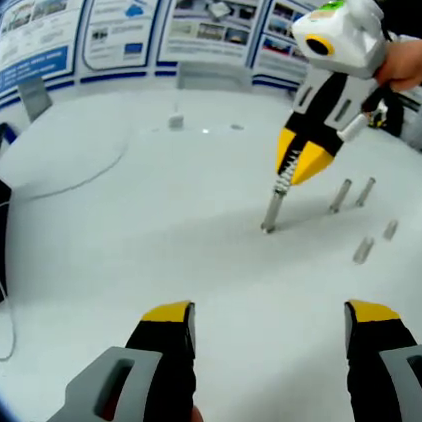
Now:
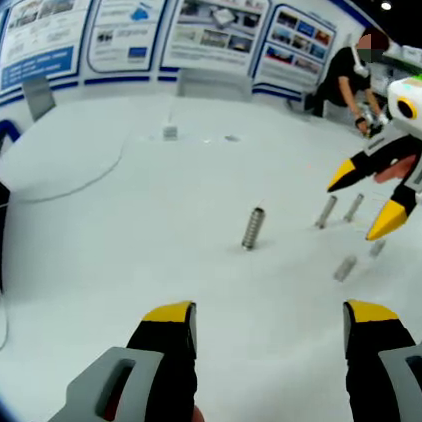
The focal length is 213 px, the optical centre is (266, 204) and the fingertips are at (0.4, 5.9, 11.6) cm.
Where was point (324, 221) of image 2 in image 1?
[339, 205]
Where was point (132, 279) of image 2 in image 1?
[140, 274]
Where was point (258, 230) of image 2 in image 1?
[277, 212]
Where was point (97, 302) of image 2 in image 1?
[102, 301]
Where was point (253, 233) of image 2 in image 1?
[272, 215]
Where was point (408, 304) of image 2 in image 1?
[420, 287]
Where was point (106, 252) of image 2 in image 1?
[112, 247]
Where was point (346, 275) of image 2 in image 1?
[365, 256]
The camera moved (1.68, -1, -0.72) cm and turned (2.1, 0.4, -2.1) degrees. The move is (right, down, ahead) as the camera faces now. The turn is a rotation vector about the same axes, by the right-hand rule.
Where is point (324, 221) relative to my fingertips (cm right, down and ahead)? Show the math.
Same point in image 1: (339, 205)
Lens distortion: too large to triangulate
Estimated depth ≈ 32.3 cm
Right of the camera ≈ 9.0 cm
Down from the camera ≈ 2.6 cm
Offset = (right, down, depth) - fingertips = (9.0, 2.6, 32.3) - (0.4, 5.9, 11.6) = (8.6, -3.3, 20.7) cm
Between the fingers? no
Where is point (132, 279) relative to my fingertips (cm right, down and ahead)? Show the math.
Same point in image 1: (140, 274)
Lens distortion: too large to triangulate
Estimated depth ≈ 17.3 cm
Right of the camera ≈ -13.5 cm
Down from the camera ≈ 7.5 cm
Offset = (right, down, depth) - fingertips = (-13.5, 7.5, 17.3) - (0.4, 5.9, 11.6) = (-13.9, 1.6, 5.7) cm
Between the fingers? no
